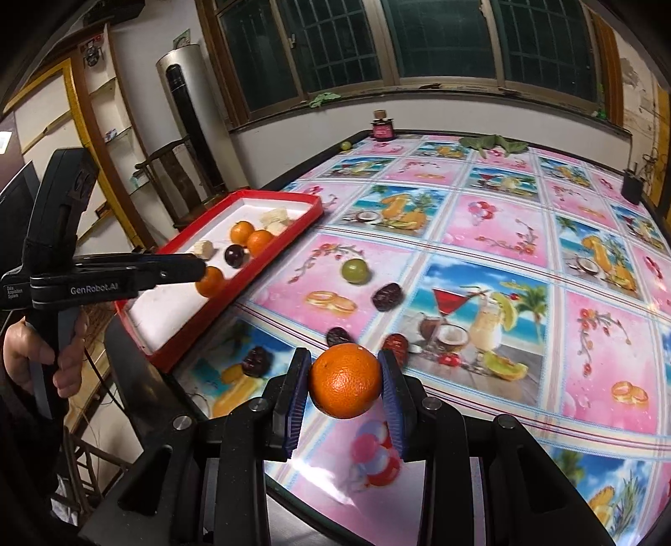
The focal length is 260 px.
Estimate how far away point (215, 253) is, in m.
0.344
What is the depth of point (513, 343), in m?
0.164
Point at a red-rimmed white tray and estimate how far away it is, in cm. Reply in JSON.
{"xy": [166, 317], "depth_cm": 26.7}
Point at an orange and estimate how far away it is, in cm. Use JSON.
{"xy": [346, 376], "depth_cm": 10.0}
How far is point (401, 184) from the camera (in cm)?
38.9
